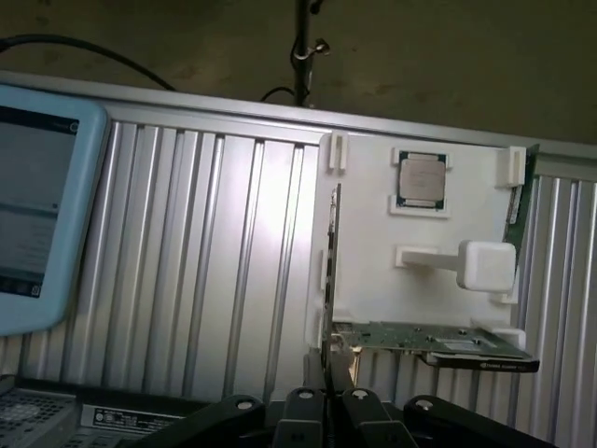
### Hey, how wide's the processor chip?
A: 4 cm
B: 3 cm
A: 4 cm

